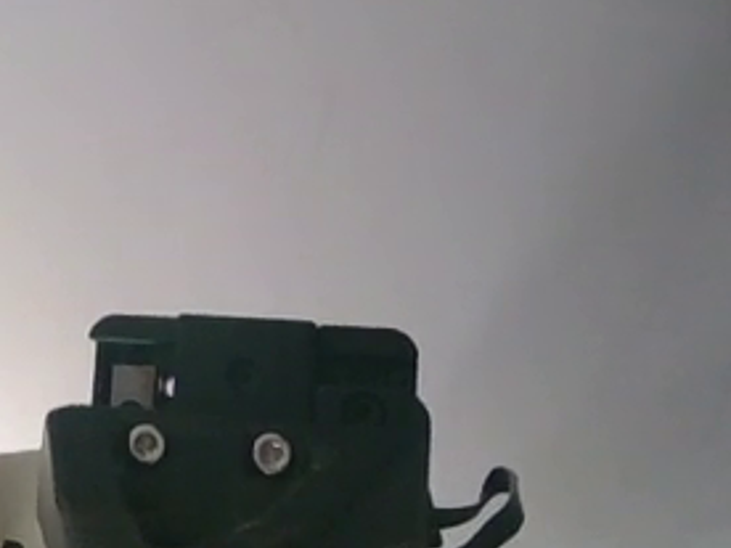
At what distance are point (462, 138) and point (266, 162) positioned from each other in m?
0.13

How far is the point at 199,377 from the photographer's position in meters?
0.20

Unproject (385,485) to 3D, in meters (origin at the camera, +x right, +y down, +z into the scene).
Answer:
(0.003, 0.035, 0.178)

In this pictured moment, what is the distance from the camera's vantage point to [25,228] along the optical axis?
71.1cm

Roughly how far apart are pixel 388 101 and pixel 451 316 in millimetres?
152

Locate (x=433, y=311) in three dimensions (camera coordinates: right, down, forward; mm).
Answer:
(43, 25, 730)

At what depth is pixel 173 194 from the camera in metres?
0.71

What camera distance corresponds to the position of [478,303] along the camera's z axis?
0.73 meters

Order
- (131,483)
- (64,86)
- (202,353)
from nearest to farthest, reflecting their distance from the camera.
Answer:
(131,483) → (202,353) → (64,86)

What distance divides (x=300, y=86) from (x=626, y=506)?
0.36 m

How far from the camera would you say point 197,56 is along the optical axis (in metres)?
0.70

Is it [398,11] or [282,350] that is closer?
[282,350]

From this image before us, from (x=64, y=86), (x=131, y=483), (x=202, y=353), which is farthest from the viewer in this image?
(x=64, y=86)

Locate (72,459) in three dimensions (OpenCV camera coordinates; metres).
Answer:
(-0.048, 0.031, 0.166)

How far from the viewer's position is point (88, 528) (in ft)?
0.49

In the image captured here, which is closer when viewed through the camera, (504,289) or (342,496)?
(342,496)

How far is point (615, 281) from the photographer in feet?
2.40

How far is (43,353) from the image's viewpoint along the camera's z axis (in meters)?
0.73

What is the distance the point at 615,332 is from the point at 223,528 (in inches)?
23.51

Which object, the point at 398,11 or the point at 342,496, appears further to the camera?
the point at 398,11

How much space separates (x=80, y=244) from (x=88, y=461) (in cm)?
57.3

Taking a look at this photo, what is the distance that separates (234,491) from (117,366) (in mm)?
43

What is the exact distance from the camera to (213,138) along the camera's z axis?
707 mm
